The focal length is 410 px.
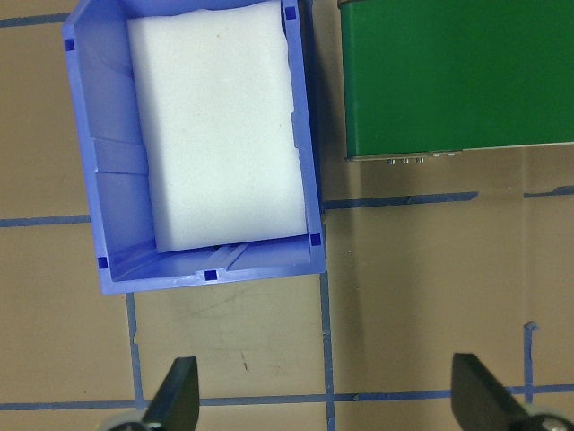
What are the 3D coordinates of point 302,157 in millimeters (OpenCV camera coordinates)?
(11, -50, 358)

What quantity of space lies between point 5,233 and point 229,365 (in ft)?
1.073

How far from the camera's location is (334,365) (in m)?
0.512

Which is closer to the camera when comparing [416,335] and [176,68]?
[176,68]

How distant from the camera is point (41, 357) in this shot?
0.535 metres

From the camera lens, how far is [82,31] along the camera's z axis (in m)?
0.369

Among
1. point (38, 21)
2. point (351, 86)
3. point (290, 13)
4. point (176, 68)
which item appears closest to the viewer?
point (290, 13)

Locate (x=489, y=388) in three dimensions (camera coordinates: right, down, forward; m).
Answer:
(0.056, 0.049, 0.117)

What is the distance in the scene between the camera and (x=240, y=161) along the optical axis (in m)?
0.461

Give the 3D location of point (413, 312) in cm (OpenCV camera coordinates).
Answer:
(14.9, 11.7, 50.0)

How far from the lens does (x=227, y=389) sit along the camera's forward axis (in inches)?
20.62

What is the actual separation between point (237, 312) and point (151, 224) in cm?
14.9

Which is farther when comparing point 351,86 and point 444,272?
point 444,272

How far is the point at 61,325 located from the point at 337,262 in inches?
14.19

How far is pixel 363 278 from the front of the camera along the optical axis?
499 millimetres

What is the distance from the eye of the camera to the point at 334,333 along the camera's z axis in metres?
0.508

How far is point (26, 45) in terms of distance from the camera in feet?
1.632

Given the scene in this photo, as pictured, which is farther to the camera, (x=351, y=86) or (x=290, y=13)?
(x=351, y=86)

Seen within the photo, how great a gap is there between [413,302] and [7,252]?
510 mm

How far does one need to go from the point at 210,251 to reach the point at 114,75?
20.8cm

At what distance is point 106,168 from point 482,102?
1.190ft

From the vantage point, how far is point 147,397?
1.744 ft

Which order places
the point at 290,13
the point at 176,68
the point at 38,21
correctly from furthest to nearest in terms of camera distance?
1. the point at 38,21
2. the point at 176,68
3. the point at 290,13
